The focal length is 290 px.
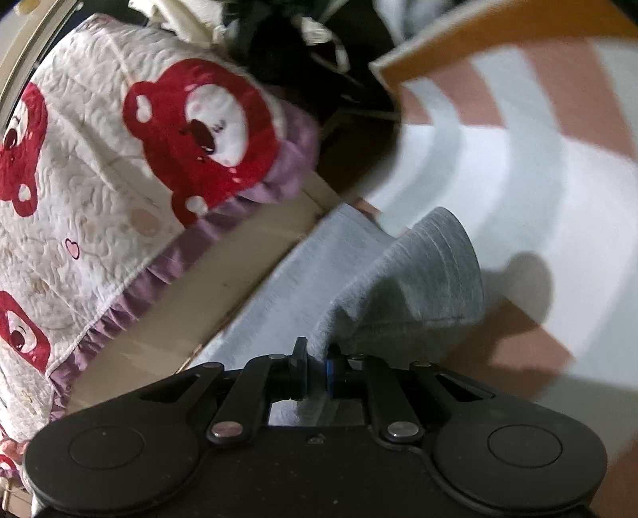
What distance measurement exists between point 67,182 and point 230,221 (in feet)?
0.807

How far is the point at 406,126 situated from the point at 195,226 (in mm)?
297

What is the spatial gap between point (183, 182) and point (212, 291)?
16.9 cm

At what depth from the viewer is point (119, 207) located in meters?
0.312

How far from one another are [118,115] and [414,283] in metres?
0.377

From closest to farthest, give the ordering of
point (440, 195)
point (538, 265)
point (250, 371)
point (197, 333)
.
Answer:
point (250, 371)
point (538, 265)
point (440, 195)
point (197, 333)

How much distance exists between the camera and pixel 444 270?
0.385 feet

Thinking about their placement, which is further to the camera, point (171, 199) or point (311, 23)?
point (171, 199)

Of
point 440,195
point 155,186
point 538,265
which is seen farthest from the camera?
point 155,186

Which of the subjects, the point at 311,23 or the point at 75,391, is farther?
the point at 75,391

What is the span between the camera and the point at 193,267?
39.5cm

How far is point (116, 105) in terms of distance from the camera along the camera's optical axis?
258mm

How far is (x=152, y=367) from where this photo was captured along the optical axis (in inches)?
18.26

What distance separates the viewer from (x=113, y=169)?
0.296m

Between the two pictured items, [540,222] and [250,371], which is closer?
[250,371]

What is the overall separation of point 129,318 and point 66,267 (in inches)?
5.04

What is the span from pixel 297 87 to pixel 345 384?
0.362 meters

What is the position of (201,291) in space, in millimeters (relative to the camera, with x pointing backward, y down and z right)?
(-415, 27, -165)

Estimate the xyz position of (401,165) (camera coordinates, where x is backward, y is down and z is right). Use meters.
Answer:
(-0.312, -0.125, 0.103)

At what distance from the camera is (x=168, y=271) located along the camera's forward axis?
354 mm

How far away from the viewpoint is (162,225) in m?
0.343

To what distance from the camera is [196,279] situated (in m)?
0.404

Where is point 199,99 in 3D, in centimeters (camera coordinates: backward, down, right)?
(-27.1, -19.5, -12.7)
